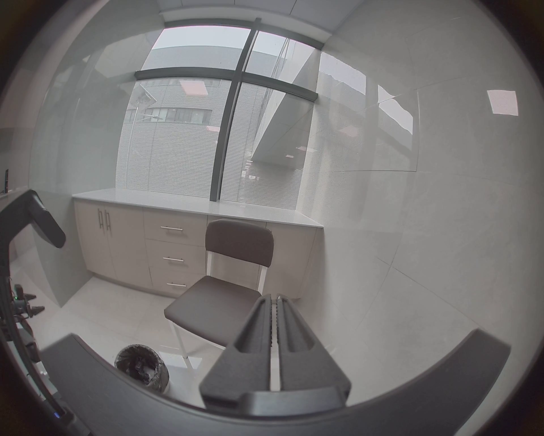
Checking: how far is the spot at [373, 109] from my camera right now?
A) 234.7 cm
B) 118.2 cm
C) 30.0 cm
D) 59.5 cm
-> D)
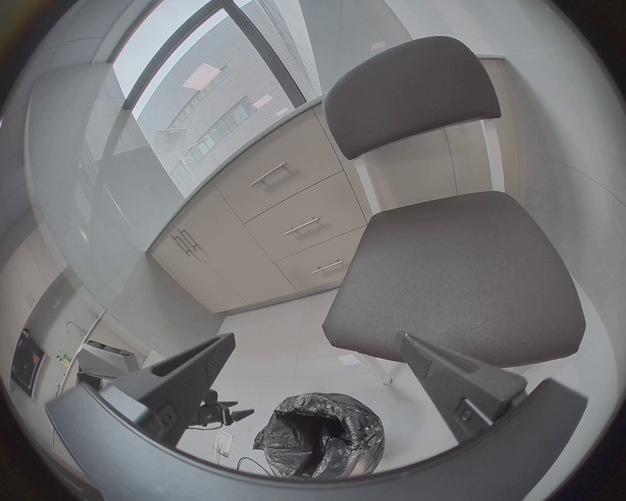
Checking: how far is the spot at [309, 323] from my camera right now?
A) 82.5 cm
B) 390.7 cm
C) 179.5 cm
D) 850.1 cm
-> A)
